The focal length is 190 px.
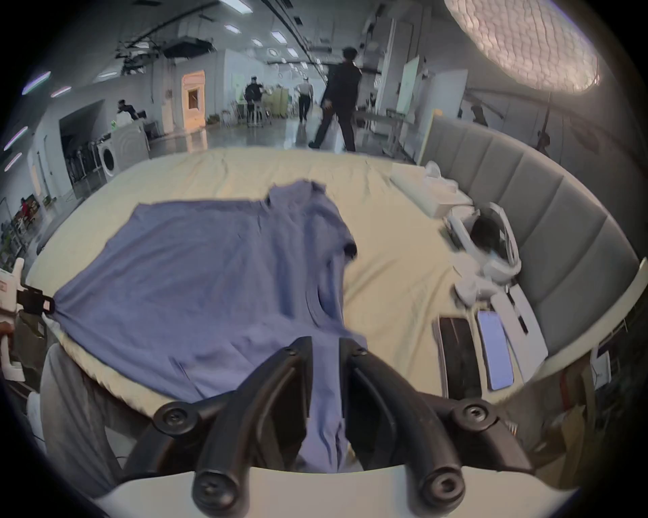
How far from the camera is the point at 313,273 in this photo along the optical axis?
1.074ft

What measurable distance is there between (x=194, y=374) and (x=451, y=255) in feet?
1.83

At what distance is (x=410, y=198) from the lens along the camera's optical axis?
1.986 feet

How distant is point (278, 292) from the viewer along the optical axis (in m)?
0.30

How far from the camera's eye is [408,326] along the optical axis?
27.6cm

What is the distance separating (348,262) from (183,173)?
0.77 m

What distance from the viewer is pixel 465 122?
0.53 metres

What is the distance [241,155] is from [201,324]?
32.29 inches

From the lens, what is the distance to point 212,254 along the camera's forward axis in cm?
33.3

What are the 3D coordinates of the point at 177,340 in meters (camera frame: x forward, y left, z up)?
(0.207, 0.210, -0.117)

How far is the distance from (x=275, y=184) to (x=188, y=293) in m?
0.42

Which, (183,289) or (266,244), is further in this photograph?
(266,244)

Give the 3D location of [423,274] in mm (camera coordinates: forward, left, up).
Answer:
(359, -203, -31)

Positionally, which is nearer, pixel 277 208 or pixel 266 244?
pixel 266 244

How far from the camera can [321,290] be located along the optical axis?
0.31m

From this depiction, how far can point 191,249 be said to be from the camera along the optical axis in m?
0.33

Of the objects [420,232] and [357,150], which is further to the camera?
[357,150]

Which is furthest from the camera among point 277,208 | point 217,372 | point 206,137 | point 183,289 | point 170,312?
point 206,137

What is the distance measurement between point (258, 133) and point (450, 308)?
15.909 ft

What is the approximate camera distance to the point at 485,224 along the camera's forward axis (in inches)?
15.96

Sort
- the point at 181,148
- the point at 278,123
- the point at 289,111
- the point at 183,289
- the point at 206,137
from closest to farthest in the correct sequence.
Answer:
the point at 183,289 → the point at 181,148 → the point at 206,137 → the point at 278,123 → the point at 289,111

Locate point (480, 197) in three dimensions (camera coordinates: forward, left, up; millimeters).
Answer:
(509, -555, 220)

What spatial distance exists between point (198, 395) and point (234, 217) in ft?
1.23
